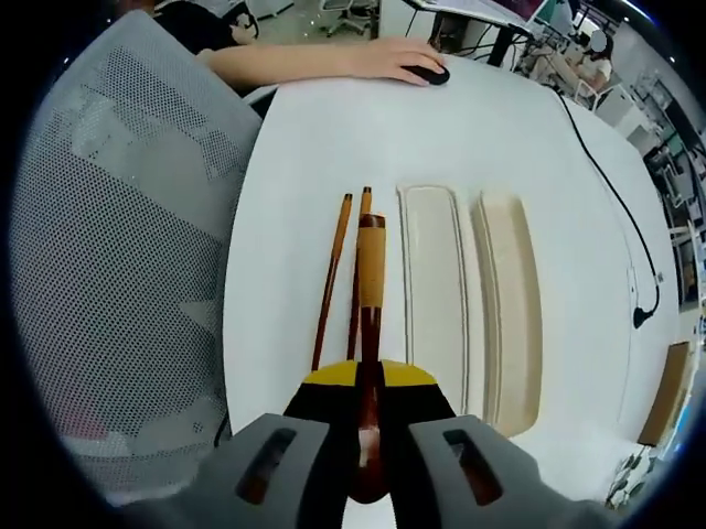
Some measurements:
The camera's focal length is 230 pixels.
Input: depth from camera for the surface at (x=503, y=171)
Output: I'd say 23.1 cm.
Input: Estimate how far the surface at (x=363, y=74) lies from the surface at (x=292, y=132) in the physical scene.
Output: I get 14.6 cm.
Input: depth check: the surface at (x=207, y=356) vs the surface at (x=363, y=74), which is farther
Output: That would be the surface at (x=363, y=74).
